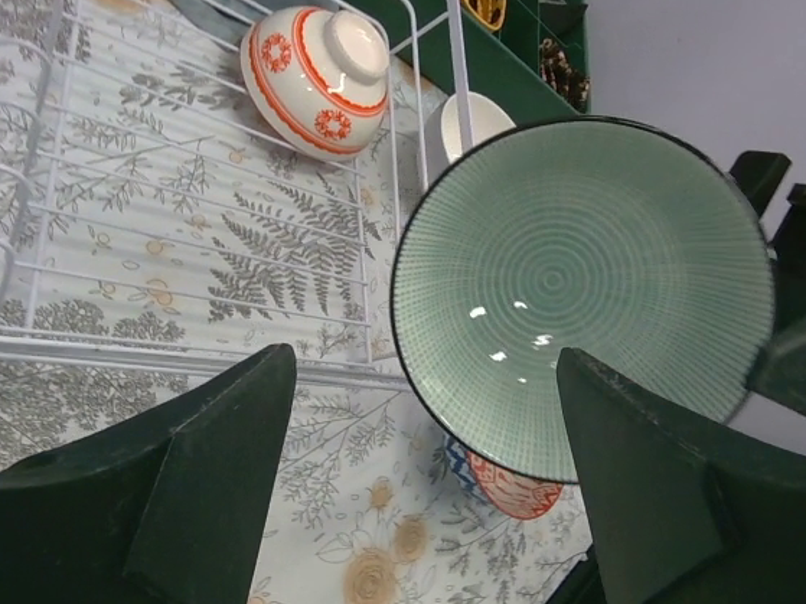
[request] how wide would u say the orange-striped bowl at pixel [315, 64] is
Options: 3 cm | 10 cm | 5 cm | 18 cm
[reply] 10 cm
[request] Need depth of the dish rack from the camera.
Options: 59 cm | 29 cm
[reply] 29 cm
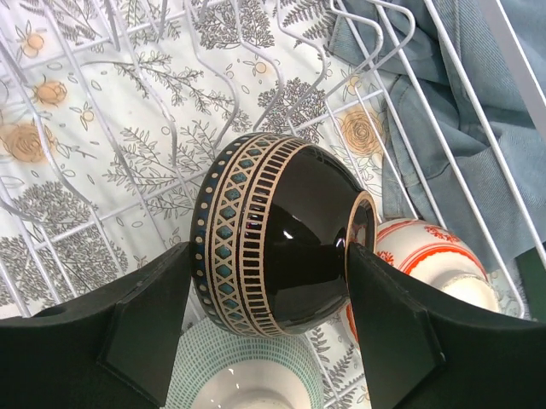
[request] how wide would u say the brown patterned bowl at pixel [279, 206] is
Options: 7 cm | 5 cm | 10 cm
[reply] 7 cm
[request] Need depth of the green-rimmed bowl at pixel [224, 370] from the camera.
Options: 5 cm | 18 cm | 7 cm | 12 cm
[reply] 18 cm
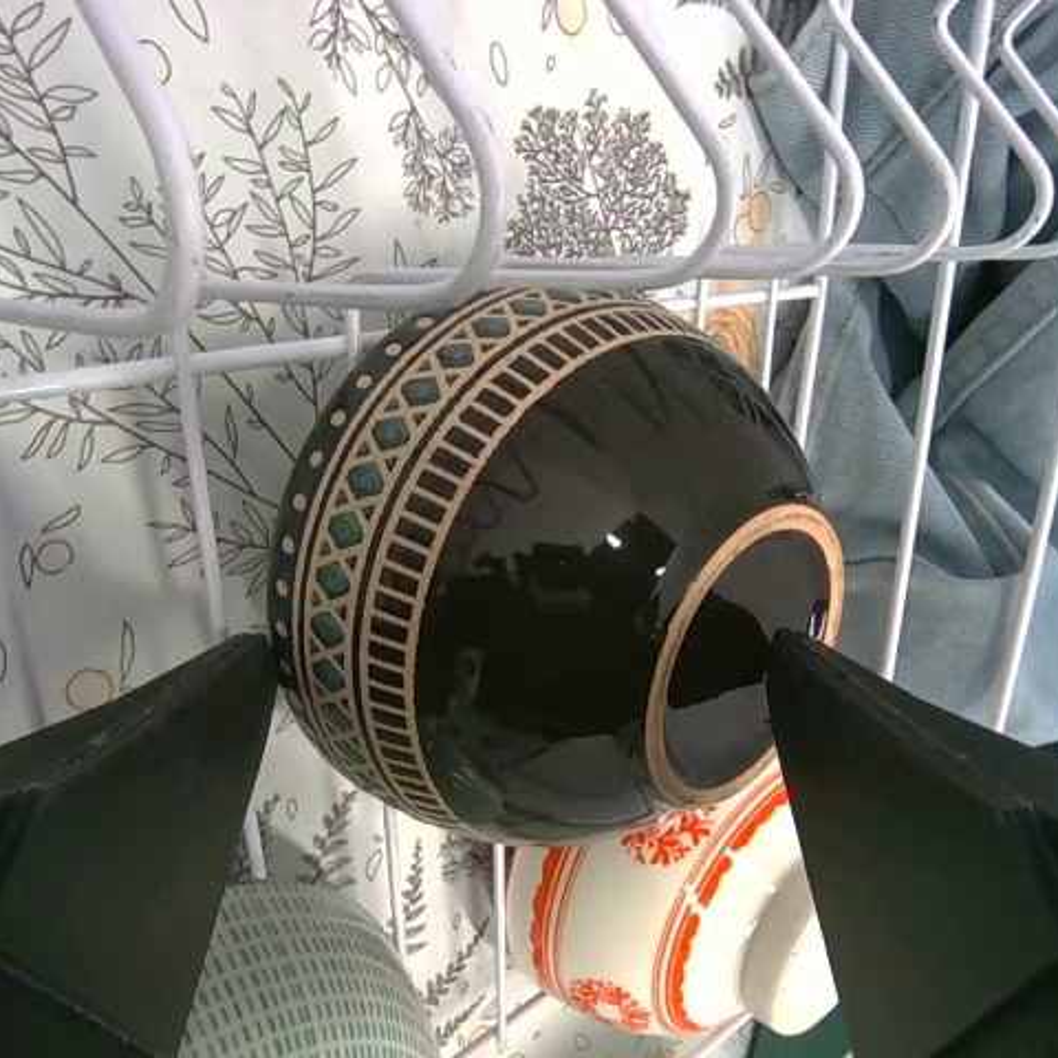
[request] Need depth of the orange-striped bowl at pixel [673, 926] from the camera.
Options: 9 cm | 20 cm | 4 cm
[reply] 20 cm
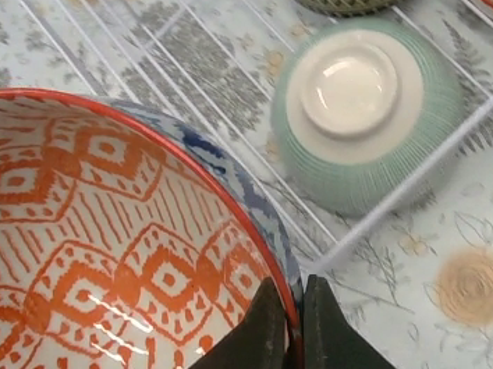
[request] Need depth of the red patterned bowl at pixel [66, 248] from the camera.
Options: 3 cm | 10 cm | 6 cm | 17 cm
[reply] 17 cm
